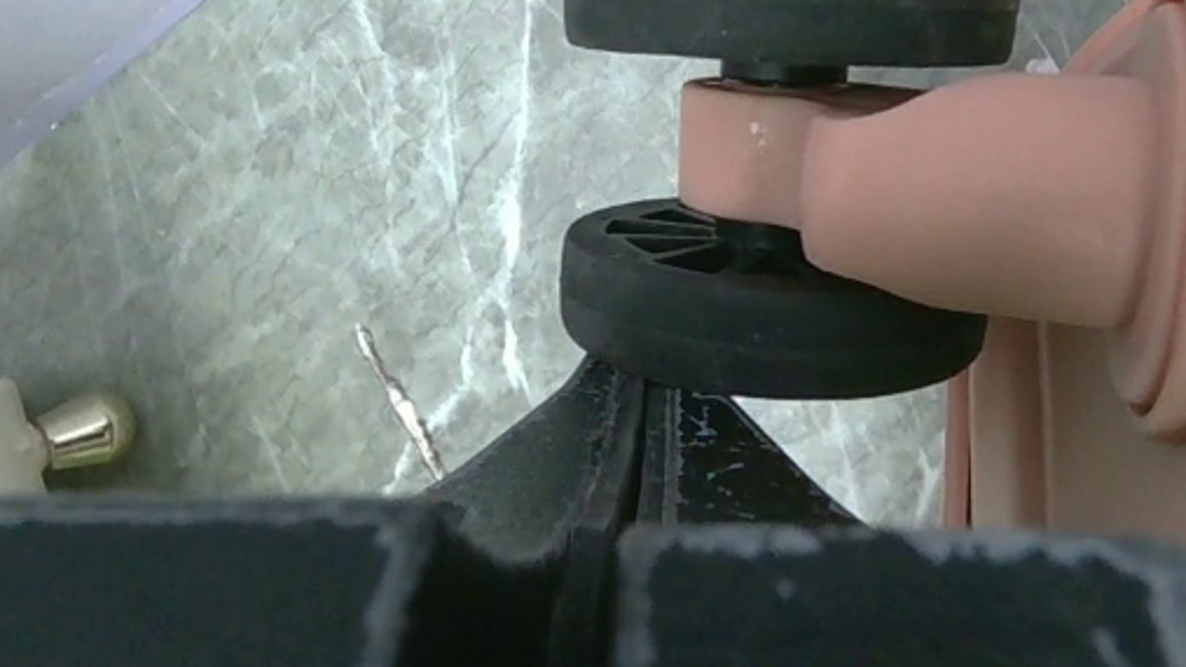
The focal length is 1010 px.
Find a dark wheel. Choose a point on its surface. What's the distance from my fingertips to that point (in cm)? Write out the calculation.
Where the fingertips would meet: at (660, 326), depth ≈ 14.9 cm
Dark wheel: at (700, 305), depth ≈ 10.3 cm
Ahead = object depth - fingertip depth = 10.3 - 14.9 = -4.6 cm
Right of the fingertips ≈ 0.6 cm
Down from the fingertips ≈ -0.7 cm
Total distance = √(ahead² + right² + down²) = √((-4.6)² + 0.6² + (-0.7)²) = 4.7 cm
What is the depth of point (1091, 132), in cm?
8.3
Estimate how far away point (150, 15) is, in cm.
33.0
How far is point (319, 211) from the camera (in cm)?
32.6
